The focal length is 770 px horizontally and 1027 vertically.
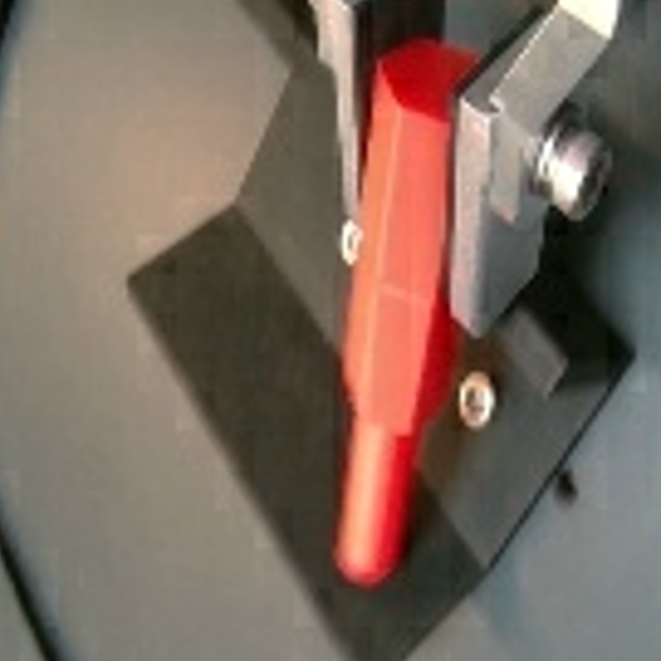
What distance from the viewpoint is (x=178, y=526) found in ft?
0.92

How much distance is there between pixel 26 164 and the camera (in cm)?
33.5

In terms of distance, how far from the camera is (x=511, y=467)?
0.633ft

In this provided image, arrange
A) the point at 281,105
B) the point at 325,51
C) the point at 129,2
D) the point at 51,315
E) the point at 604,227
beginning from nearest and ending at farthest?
the point at 325,51, the point at 604,227, the point at 281,105, the point at 129,2, the point at 51,315

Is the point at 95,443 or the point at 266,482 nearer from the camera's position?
the point at 266,482

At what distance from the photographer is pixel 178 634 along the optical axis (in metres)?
0.28

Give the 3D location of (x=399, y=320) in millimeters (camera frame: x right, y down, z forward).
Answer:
(14, -1, 153)

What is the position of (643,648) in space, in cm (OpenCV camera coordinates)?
(7.7, 5.9, 17.9)

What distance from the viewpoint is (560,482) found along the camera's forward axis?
192mm

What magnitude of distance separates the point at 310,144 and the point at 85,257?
0.12m

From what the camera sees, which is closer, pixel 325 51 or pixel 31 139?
pixel 325 51

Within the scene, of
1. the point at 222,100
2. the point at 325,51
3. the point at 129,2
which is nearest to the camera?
the point at 325,51

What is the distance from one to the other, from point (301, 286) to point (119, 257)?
9.6 cm

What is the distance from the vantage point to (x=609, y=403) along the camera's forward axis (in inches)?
7.25

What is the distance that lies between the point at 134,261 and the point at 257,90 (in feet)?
0.24

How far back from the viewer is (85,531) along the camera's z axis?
315mm

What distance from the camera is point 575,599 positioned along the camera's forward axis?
0.19m

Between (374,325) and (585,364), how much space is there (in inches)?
1.70

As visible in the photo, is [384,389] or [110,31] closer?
[384,389]

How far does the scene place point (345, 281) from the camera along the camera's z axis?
0.739 ft

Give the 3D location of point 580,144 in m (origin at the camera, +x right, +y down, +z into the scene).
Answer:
(0.037, -0.020, 0.110)

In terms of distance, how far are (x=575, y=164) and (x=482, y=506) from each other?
10.3 cm

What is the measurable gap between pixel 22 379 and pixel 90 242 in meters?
0.07
